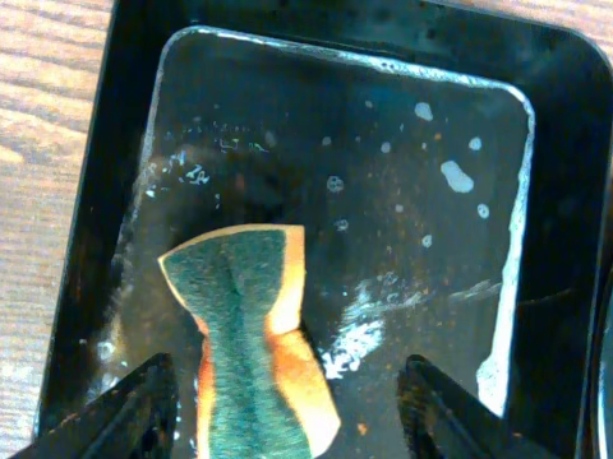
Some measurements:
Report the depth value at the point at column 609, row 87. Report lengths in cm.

Roughly 15.8 cm from the viewpoint.

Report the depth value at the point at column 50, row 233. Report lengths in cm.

Roughly 17.0 cm from the viewpoint.

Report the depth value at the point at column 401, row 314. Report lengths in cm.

Roughly 18.4 cm from the viewpoint.

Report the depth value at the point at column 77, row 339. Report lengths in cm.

Roughly 14.2 cm from the viewpoint.

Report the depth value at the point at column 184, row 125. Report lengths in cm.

Roughly 17.6 cm from the viewpoint.

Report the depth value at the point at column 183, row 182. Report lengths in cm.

Roughly 17.4 cm from the viewpoint.

